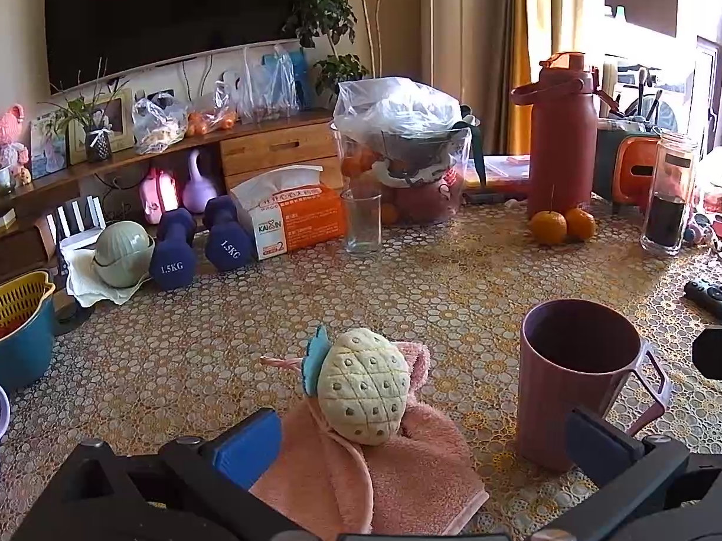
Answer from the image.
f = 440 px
Say which is nearer to the lens: the tissue box at pixel <297, 214> or the cream pineapple toy at pixel <362, 385>.
cream pineapple toy
Say which is nearer to the lens: the pink towel at pixel <382, 474> or the back stand blue dumbbells at pixel <229, 245>.
pink towel
Say which is nearer to the lens: the red flask at pixel <562, 134> or the purple cup at pixel <577, 379>.
purple cup
Determine the physical width of the cream pineapple toy at pixel <362, 385>. [centimeters] Roughly is fine. Number only.
7
Depth of the jar at pixel <669, 196> from the viewer (centimeters)? Roughly is fine. Number only.
54
